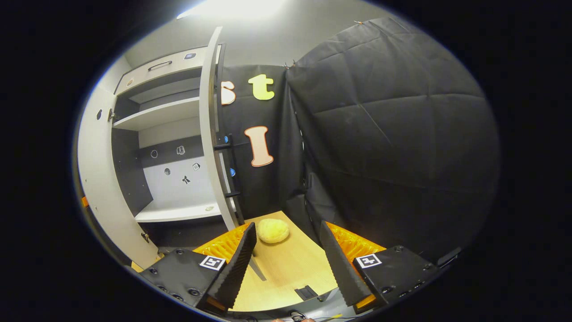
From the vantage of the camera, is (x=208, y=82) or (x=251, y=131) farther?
(x=251, y=131)

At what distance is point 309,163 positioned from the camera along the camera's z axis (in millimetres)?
1087

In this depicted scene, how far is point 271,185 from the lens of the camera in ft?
3.493

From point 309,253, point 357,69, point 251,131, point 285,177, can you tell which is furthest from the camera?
point 285,177

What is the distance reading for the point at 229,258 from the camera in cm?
7.3

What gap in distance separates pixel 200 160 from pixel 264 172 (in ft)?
1.602

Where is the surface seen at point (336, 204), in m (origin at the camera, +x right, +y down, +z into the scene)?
(0.336, 0.312, 0.917)

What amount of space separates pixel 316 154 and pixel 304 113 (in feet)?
1.133

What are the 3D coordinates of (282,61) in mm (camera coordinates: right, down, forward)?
(-54, -1122, 1049)

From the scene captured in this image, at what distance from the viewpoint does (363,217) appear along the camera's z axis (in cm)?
67.9

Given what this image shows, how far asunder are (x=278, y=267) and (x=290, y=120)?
1.092 metres

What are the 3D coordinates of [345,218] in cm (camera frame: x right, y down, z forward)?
(38.6, 41.2, 83.8)

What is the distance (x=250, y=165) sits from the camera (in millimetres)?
973

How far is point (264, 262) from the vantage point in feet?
1.752

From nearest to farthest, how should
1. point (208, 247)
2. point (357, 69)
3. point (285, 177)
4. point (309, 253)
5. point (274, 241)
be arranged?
point (208, 247)
point (357, 69)
point (309, 253)
point (274, 241)
point (285, 177)

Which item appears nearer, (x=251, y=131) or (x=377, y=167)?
(x=377, y=167)

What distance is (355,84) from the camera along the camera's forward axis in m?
0.513

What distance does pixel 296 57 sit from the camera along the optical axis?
40.00 inches

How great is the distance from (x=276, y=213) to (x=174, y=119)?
3.162 feet

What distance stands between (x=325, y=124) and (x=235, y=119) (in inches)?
23.50

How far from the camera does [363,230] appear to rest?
692 mm

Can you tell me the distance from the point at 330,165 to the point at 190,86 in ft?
3.042

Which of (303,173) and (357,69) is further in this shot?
(303,173)
